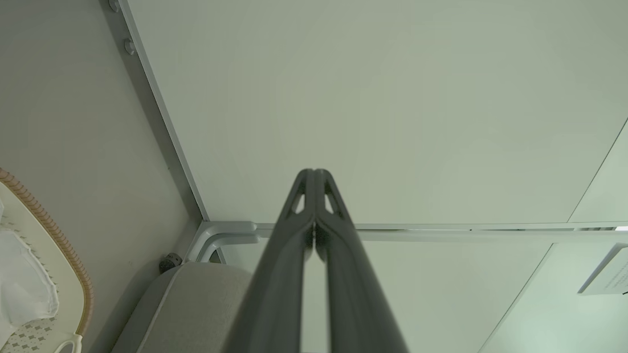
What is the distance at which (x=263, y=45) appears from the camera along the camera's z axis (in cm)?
57.5

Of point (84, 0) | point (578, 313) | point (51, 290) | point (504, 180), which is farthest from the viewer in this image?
point (578, 313)

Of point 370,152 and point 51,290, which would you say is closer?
point 51,290

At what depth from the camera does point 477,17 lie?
0.510 m

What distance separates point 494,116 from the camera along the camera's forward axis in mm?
631

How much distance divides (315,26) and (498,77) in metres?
0.395

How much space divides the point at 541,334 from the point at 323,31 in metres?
1.596

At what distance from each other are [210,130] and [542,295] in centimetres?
131.9

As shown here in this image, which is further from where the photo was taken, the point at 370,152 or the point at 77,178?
the point at 370,152

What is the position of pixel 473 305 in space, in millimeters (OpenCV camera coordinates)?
(637, 515, 1137)

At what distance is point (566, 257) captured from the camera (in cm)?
92.2

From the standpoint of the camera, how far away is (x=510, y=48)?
53.8 centimetres

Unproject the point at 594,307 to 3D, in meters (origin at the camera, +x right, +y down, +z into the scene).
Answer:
(1.122, 0.529, 1.106)

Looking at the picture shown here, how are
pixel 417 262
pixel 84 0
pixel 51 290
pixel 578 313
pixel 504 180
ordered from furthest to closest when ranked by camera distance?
pixel 578 313, pixel 417 262, pixel 504 180, pixel 84 0, pixel 51 290

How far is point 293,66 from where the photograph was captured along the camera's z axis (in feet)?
1.970

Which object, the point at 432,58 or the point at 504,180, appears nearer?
the point at 432,58

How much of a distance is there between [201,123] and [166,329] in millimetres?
475

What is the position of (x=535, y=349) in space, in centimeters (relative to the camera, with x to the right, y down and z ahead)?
(107.7, 84.1, 136.0)

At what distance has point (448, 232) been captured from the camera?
2.924 feet

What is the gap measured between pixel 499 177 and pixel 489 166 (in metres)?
0.051

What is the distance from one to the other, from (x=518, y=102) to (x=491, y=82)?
0.084 m

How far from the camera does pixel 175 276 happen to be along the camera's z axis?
67.9cm

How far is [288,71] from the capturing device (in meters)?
0.606
